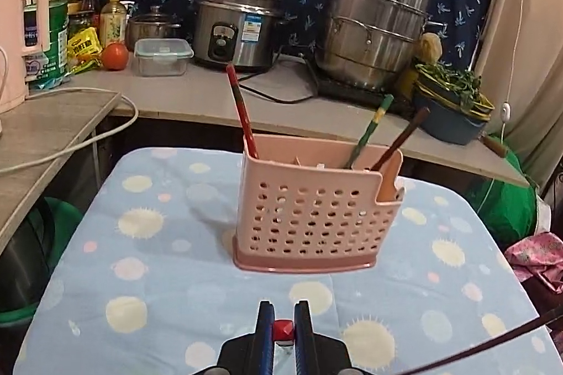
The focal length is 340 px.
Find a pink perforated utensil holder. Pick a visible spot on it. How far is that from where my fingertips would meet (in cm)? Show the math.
Where the fingertips would meet: pixel (283, 310), depth ≈ 13.1 cm
Pink perforated utensil holder: pixel (303, 218), depth ≈ 35.6 cm
Ahead = object depth - fingertip depth = 35.6 - 13.1 = 22.5 cm
Right of the fingertips ≈ 2.0 cm
Down from the fingertips ≈ -3.8 cm
Distance = √(ahead² + right² + down²) = √(22.5² + 2.0² + (-3.8)²) = 22.9 cm
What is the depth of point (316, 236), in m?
0.377
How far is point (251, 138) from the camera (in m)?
0.337
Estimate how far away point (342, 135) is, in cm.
67.5
